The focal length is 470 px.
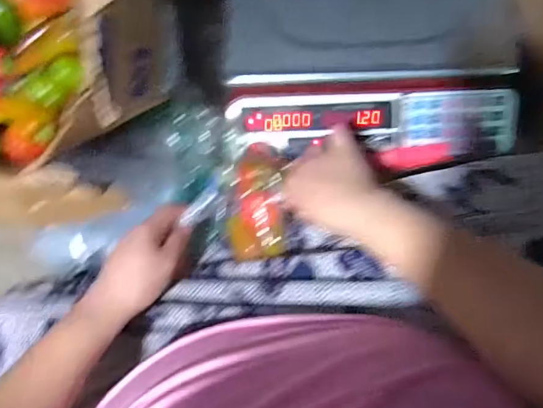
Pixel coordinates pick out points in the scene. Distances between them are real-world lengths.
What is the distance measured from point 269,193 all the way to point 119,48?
203 millimetres

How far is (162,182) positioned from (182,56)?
0.551 feet

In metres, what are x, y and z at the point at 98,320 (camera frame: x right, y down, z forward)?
(-0.142, 0.096, 0.407)

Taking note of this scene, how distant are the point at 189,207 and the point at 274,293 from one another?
5.41 inches

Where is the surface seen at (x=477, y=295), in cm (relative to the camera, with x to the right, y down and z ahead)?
(14.9, 6.5, 33.0)

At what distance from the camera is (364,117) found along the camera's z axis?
556 millimetres

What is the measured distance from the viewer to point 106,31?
38.2 cm

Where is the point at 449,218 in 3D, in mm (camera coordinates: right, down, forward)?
(164, 13, 418)

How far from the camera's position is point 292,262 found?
1.536 feet

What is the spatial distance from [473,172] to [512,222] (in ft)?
0.191

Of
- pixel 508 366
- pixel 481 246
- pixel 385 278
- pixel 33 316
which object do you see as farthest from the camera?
pixel 33 316

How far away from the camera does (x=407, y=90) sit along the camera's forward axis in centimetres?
53.7

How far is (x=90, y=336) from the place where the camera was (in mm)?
399

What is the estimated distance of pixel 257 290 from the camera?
1.513ft

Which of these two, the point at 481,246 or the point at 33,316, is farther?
the point at 33,316

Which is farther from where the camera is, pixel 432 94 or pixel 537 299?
pixel 432 94

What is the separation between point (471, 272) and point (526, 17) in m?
0.339

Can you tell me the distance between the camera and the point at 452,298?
33.8 cm

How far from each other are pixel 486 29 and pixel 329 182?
0.269 m

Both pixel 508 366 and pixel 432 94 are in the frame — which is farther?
pixel 432 94

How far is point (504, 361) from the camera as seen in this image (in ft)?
0.957

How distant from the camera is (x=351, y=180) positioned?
0.454 meters

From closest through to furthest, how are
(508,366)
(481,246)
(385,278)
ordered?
1. (508,366)
2. (481,246)
3. (385,278)
